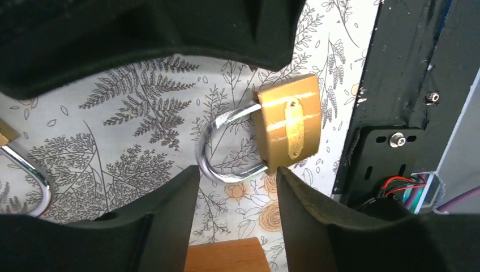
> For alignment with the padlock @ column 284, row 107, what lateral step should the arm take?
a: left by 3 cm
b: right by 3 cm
b
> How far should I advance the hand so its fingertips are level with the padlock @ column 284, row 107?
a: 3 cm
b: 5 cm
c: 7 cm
b
